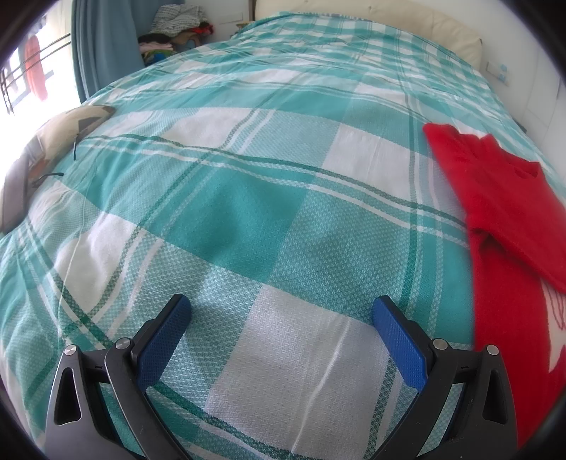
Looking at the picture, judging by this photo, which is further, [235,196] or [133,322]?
[235,196]

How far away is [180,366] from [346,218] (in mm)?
121

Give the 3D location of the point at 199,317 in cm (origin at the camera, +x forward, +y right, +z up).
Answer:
(9.5, -3.9, -3.9)

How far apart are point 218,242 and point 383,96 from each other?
288 mm

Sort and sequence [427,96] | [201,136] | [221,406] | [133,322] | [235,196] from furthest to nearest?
[427,96], [201,136], [235,196], [133,322], [221,406]

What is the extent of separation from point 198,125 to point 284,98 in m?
0.106

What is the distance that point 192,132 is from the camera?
0.197 metres

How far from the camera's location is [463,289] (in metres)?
0.099

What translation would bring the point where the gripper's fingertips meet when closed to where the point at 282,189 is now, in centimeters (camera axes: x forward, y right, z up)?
(1.3, 0.1, 6.5)

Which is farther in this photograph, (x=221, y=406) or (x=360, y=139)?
(x=360, y=139)

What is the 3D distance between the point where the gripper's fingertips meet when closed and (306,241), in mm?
37

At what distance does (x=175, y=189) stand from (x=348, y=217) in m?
0.123

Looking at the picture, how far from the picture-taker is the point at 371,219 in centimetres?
13.0

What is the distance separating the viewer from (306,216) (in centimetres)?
12.9

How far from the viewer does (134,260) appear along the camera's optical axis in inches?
4.50

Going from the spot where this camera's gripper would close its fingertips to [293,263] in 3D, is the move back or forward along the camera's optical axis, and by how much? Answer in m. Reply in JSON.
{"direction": "back", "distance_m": 0.020}

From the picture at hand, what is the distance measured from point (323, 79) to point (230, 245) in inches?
11.89

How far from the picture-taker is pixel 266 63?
0.365 meters

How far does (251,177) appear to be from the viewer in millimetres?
152

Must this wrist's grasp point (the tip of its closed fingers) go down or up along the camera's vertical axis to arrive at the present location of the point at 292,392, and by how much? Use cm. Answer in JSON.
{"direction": "down", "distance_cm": 2.9}

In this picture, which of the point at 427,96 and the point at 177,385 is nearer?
the point at 177,385

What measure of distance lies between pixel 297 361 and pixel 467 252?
0.137 m

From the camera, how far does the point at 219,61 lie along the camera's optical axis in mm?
450

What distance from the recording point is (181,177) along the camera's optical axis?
15.4 cm

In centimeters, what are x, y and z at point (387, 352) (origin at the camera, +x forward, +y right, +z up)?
(8.2, 5.0, -5.5)

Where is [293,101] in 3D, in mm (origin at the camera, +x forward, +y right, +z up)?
(219, 15, 156)

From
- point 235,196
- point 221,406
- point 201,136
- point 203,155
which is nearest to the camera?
point 221,406
